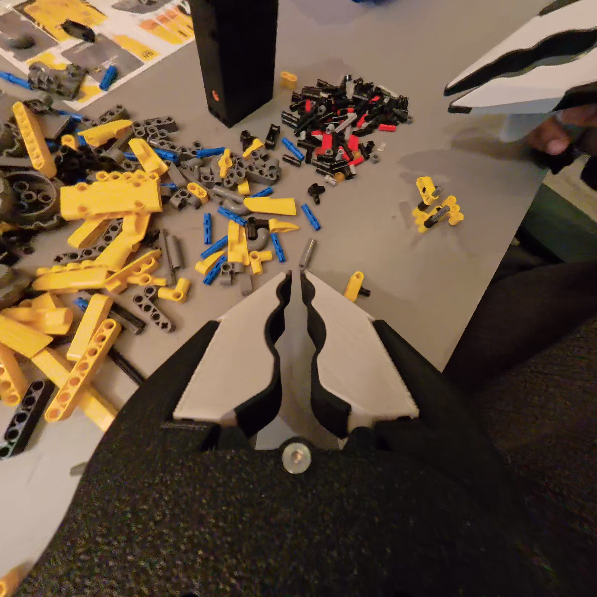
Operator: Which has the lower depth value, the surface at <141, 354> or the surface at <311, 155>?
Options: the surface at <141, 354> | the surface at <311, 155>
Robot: the surface at <141, 354>
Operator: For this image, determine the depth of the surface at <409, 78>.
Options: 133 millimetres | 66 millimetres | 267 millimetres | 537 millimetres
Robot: 267 millimetres
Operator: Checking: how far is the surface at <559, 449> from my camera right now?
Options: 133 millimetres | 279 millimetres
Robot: 133 millimetres
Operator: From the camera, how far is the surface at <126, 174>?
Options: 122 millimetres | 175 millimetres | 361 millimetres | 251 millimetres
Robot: 175 millimetres
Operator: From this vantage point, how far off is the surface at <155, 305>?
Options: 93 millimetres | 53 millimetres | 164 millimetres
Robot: 164 millimetres
